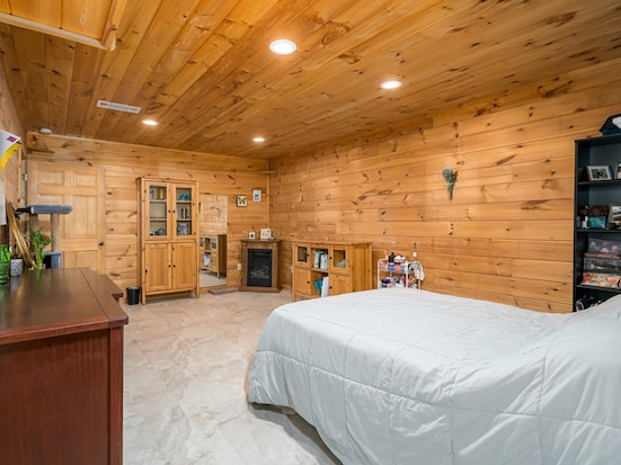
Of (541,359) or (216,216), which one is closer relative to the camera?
(541,359)

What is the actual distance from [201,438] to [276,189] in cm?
497

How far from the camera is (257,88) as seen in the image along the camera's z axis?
309cm

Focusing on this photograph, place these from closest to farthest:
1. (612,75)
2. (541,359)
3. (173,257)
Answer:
(541,359) → (612,75) → (173,257)

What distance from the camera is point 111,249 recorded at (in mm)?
5209

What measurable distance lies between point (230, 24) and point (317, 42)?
22.2 inches

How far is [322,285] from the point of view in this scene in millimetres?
4915

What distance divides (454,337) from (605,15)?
2036 mm

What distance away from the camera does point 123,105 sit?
3.52 meters

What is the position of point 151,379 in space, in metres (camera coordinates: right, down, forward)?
(-1.23, 1.14, 2.71)

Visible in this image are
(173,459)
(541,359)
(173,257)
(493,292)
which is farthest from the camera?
(173,257)

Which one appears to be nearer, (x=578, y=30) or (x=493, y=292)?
(x=578, y=30)

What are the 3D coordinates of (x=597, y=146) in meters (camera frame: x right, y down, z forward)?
(2.17, -0.65, 2.77)

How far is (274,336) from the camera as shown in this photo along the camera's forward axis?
7.31 ft

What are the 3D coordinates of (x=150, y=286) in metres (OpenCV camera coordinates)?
(-2.40, 0.81, 5.23)

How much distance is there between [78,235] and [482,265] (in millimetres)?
5153

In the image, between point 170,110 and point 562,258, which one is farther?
point 170,110

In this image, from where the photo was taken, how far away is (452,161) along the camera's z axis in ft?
12.2

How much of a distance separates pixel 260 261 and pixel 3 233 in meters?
4.00

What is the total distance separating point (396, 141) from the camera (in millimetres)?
4307

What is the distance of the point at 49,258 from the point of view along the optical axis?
321 centimetres

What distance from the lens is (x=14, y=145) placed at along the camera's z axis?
2369 mm

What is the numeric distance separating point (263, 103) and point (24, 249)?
92.2 inches
